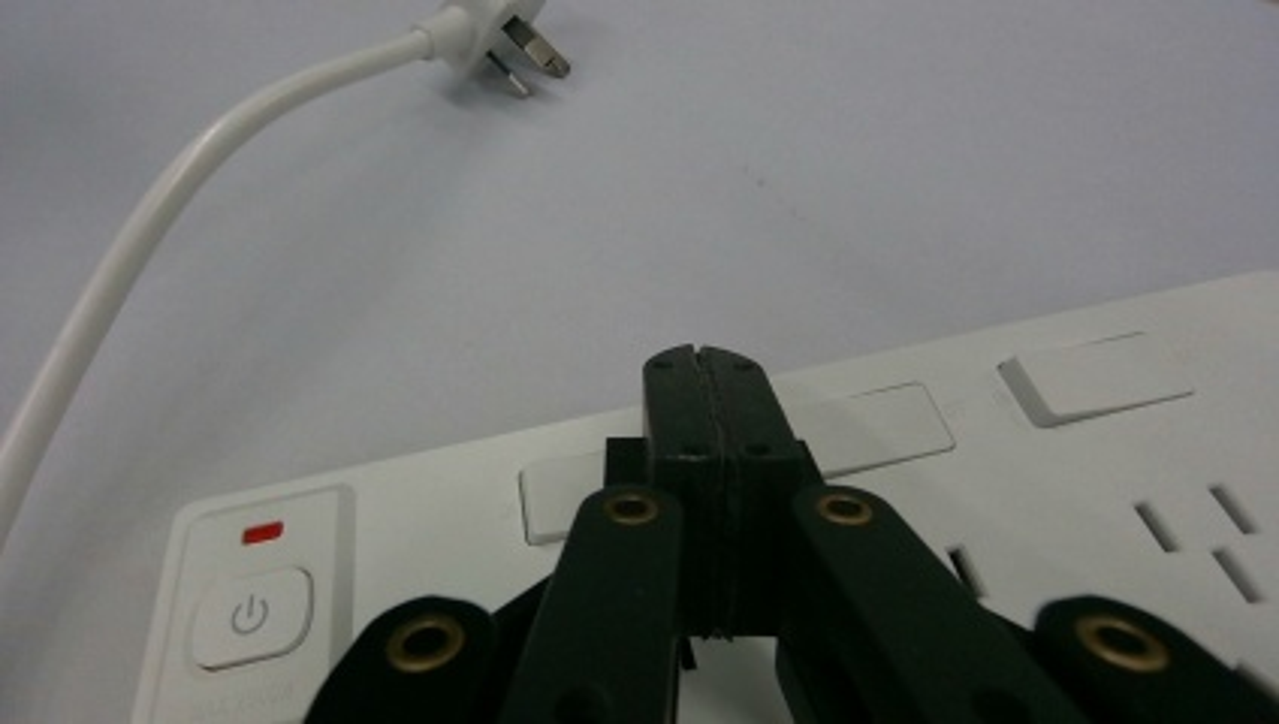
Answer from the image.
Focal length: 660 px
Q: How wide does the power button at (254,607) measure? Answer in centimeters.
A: 1.8 cm
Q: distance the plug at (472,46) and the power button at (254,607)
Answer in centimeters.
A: 16.8 cm
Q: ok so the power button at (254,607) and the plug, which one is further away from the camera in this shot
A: the plug
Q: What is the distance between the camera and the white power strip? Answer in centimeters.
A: 10.9 cm
